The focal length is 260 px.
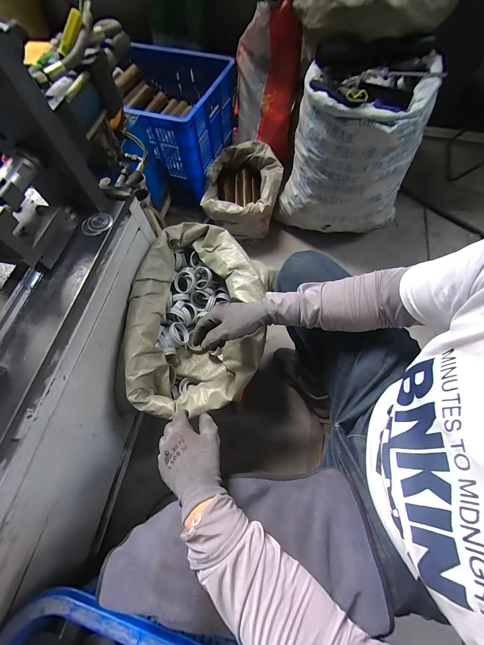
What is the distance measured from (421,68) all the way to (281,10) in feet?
1.536

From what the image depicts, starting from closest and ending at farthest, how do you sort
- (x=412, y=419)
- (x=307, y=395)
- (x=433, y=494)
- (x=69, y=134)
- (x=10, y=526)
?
1. (x=433, y=494)
2. (x=412, y=419)
3. (x=10, y=526)
4. (x=69, y=134)
5. (x=307, y=395)

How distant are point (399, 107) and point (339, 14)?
31.8 centimetres

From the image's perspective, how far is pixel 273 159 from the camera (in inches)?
42.74

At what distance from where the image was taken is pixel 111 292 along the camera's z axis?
561 mm

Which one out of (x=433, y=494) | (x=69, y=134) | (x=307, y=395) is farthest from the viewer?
(x=307, y=395)

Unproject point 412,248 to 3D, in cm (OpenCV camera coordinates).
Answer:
(73.0, -31.4, 110.1)

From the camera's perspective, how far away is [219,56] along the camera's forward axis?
3.388 ft

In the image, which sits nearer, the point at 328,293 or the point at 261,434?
the point at 328,293

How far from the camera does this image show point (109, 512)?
708mm

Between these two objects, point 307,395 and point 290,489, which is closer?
point 290,489

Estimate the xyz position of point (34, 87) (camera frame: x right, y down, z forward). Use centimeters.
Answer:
(-29.9, -33.9, 37.2)

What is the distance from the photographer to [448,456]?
254 millimetres

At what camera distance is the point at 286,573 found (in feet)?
0.965

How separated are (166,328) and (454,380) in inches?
22.29

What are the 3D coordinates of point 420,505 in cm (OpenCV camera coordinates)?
(18.6, 19.1, 26.9)

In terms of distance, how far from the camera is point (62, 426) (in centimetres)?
48.4

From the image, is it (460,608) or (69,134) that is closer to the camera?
(460,608)

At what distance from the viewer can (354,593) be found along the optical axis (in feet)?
1.083

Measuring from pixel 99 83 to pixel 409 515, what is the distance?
86.0 cm

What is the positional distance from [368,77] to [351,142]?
17.5 centimetres

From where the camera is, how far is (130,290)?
0.616m

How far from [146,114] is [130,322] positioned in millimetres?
809
